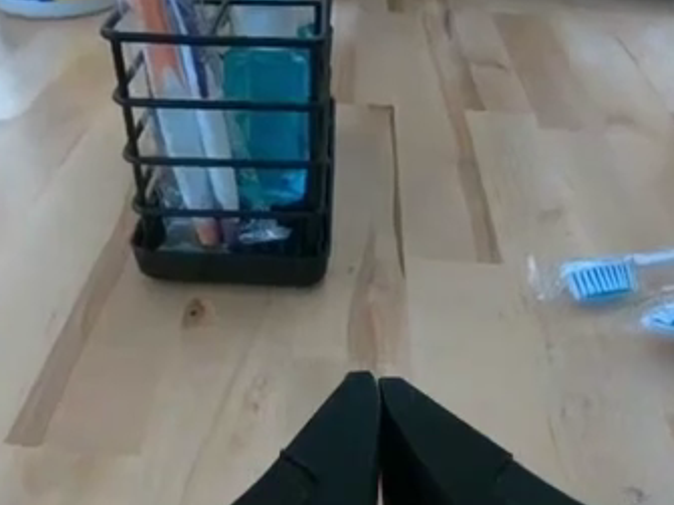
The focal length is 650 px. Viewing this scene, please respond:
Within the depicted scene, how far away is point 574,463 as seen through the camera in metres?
0.208

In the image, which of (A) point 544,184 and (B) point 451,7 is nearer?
(A) point 544,184

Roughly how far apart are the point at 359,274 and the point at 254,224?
0.050 metres

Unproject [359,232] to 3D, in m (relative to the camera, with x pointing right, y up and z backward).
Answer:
(0.010, 0.009, -0.304)

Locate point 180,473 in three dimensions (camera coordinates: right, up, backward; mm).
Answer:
(-49, -69, -198)

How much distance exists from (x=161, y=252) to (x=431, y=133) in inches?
7.56

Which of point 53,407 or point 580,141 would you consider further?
point 580,141

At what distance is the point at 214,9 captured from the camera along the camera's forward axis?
0.792ft

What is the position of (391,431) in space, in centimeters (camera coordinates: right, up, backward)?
(0.7, -2.4, -8.5)

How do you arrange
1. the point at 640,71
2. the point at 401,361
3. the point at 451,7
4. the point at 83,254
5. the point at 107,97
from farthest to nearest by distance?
the point at 451,7 > the point at 640,71 > the point at 107,97 > the point at 83,254 > the point at 401,361

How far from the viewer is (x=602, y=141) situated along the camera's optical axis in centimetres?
38.7

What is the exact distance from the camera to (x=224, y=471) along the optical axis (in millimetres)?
200

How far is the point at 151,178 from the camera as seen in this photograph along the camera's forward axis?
0.254m

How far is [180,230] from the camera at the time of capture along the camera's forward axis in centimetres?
26.4

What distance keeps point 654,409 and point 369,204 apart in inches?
6.16

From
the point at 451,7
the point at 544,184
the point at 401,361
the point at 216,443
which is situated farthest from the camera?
the point at 451,7

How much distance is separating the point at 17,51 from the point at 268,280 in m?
0.318

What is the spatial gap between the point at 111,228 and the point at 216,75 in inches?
3.98

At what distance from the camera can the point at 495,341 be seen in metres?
0.252

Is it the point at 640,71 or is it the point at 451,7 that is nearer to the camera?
the point at 640,71

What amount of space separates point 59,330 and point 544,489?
0.219 metres

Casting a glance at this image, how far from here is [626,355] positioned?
249 mm

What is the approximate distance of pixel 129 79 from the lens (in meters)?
0.223
